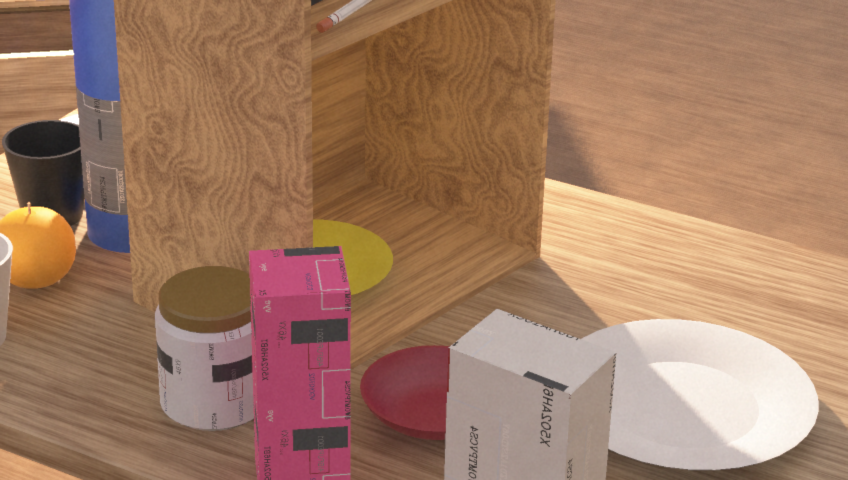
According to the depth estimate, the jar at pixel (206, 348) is 1.45 m from the camera.
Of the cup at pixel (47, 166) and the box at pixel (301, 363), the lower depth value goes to the box.
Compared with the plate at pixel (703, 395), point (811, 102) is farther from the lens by 1.95 m.
